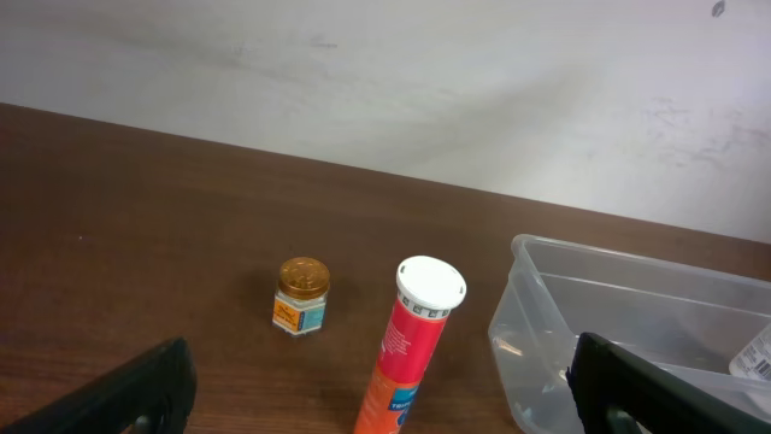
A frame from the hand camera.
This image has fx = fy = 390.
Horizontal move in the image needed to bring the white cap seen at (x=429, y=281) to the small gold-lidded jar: left.
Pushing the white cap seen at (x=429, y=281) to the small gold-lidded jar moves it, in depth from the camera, farther
